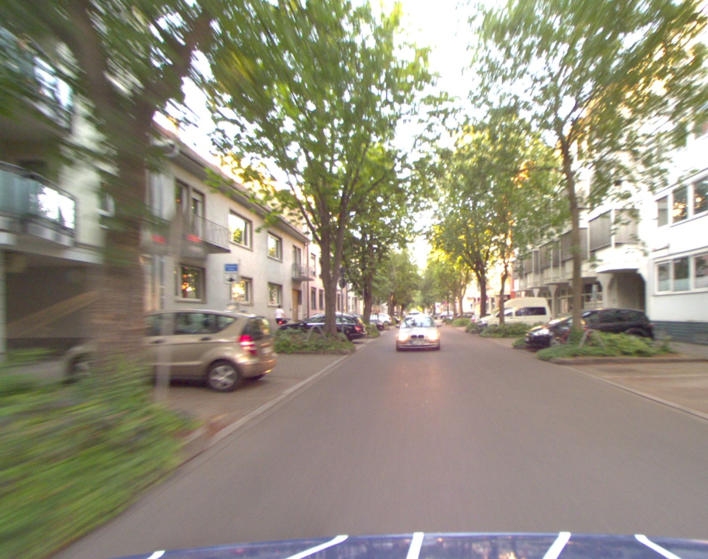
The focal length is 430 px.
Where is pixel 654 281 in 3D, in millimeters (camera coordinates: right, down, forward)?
(13514, 39, 17603)

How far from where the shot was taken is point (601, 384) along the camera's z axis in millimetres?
8907

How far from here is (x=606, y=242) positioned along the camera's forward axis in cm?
2028

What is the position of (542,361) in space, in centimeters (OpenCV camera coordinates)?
(600, 257, 1270)

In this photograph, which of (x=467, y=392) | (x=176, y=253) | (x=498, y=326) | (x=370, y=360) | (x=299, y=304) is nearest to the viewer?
(x=176, y=253)

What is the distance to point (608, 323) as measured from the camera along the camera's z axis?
14428mm

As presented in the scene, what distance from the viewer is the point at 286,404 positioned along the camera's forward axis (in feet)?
27.1

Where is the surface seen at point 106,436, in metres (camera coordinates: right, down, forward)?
(-2.14, 1.41, 4.11)

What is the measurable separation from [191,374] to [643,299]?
22.8 m

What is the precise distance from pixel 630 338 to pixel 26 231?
1596 cm

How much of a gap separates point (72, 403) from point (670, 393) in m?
9.65

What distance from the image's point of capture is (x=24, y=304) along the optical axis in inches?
645

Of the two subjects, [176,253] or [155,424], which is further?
[176,253]

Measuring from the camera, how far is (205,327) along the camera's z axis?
31.4 ft

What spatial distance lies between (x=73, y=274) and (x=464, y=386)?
1381 cm

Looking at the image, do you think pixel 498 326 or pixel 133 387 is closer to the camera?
pixel 133 387

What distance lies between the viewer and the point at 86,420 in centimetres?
438

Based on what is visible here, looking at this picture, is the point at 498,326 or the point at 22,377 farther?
the point at 498,326

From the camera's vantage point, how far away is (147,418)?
483cm

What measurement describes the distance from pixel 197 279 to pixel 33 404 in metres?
15.8

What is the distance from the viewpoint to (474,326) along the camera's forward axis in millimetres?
30680

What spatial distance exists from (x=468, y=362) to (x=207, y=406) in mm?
8054

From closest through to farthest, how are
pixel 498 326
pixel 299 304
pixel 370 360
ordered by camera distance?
pixel 370 360 → pixel 498 326 → pixel 299 304
